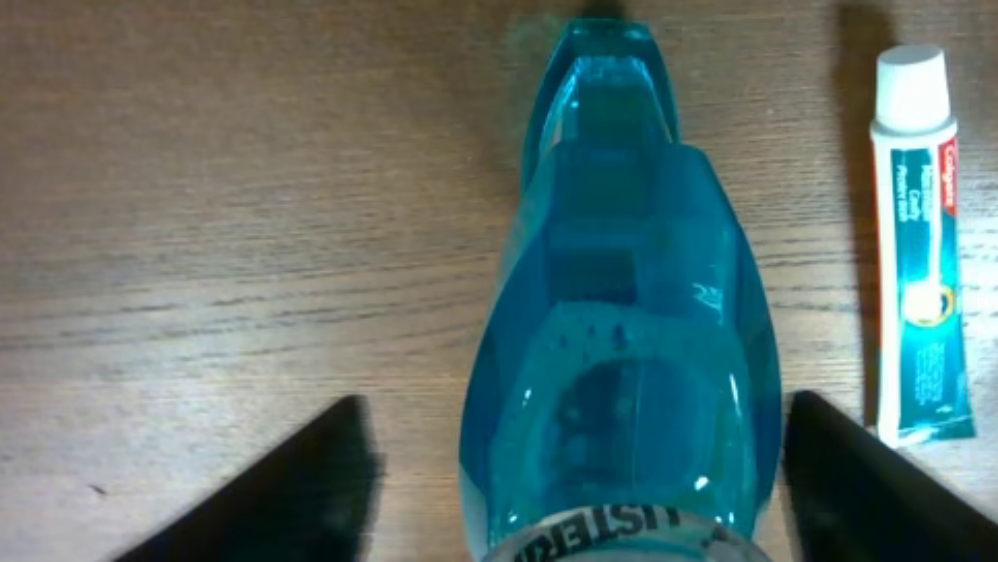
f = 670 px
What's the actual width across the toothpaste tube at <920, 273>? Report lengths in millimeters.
21 mm
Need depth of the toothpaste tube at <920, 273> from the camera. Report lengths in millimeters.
195 mm
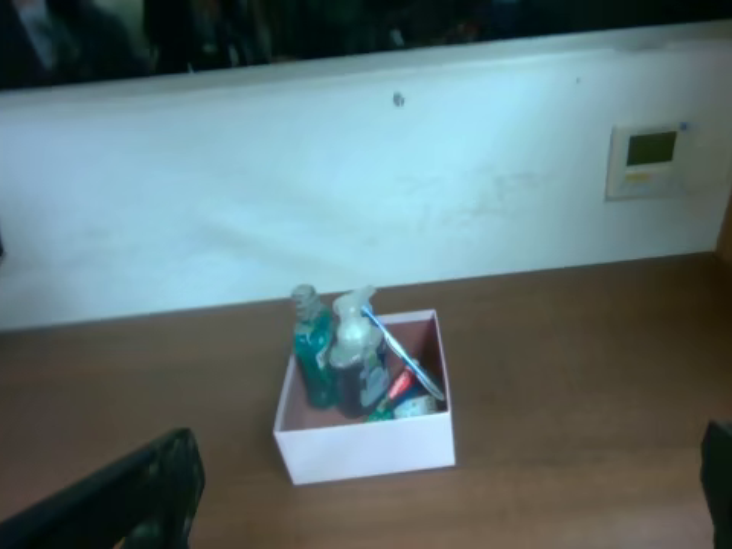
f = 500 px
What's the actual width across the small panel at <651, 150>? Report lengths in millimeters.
127 mm
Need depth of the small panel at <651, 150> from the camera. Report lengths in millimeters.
821 mm
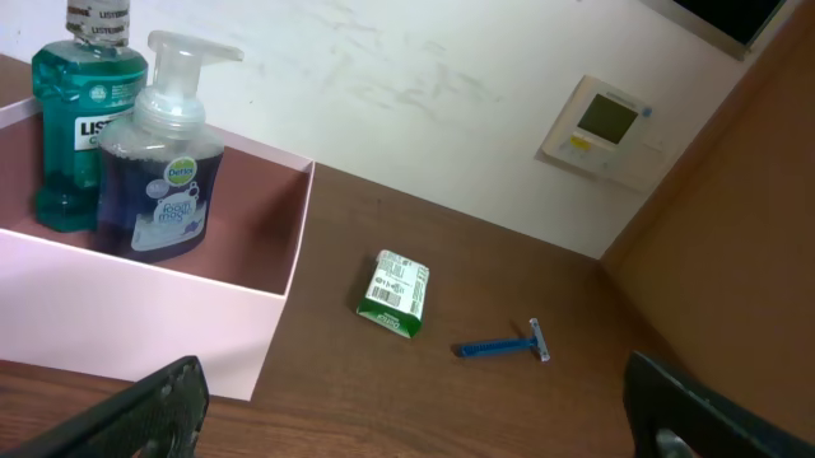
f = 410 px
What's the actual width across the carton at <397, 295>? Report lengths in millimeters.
53 mm
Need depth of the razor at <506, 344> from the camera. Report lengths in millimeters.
412 mm
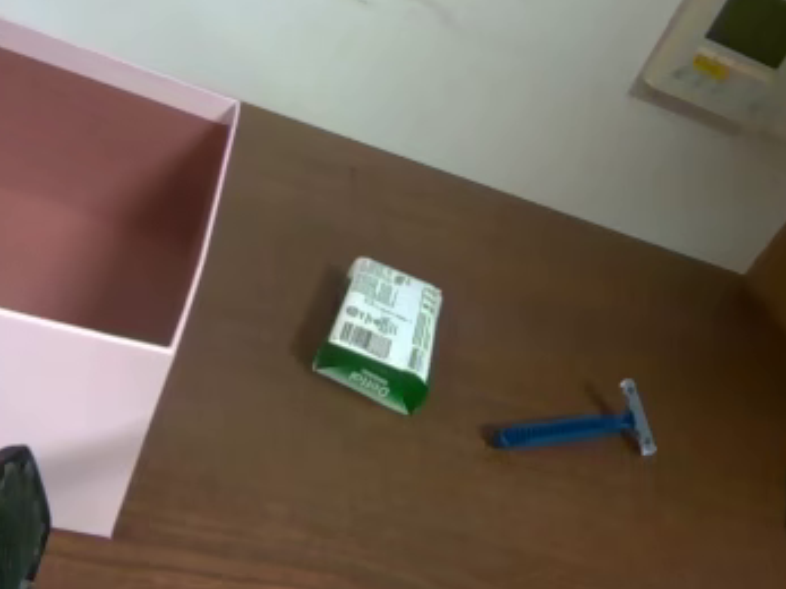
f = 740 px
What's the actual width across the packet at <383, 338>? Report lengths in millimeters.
54 mm
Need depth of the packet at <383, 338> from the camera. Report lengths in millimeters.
371 mm
